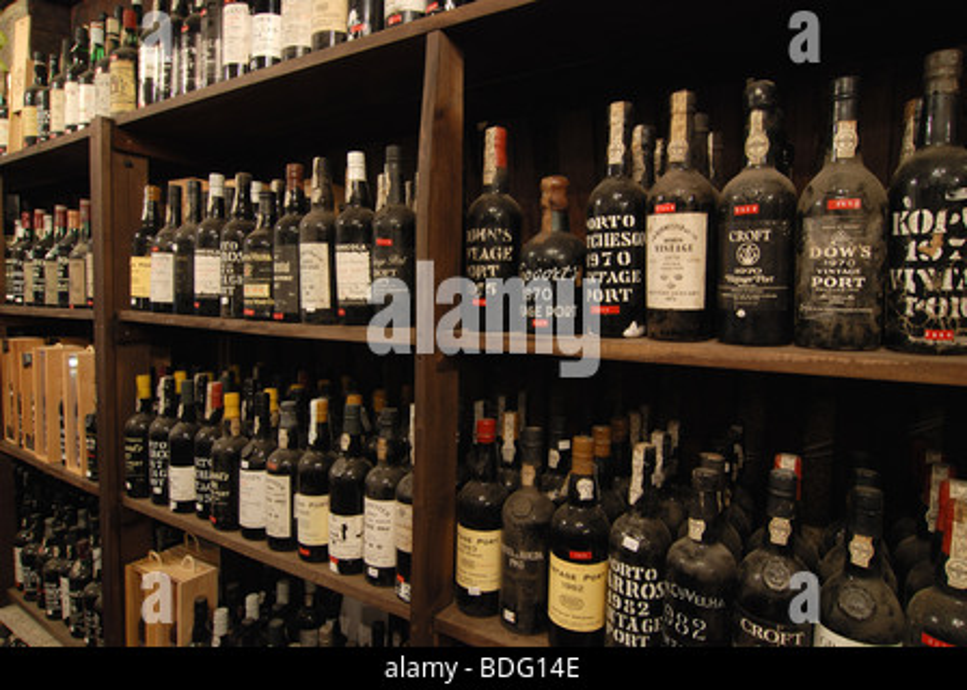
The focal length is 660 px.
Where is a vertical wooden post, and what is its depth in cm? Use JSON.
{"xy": [437, 363], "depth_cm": 91.7}
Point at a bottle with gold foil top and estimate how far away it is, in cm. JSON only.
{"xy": [756, 233], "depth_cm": 75.4}
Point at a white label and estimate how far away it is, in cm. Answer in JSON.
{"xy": [676, 261], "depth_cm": 79.5}
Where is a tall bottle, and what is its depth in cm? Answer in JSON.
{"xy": [840, 240], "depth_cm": 71.3}
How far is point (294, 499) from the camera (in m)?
1.16
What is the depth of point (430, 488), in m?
0.92
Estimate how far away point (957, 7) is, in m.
0.80
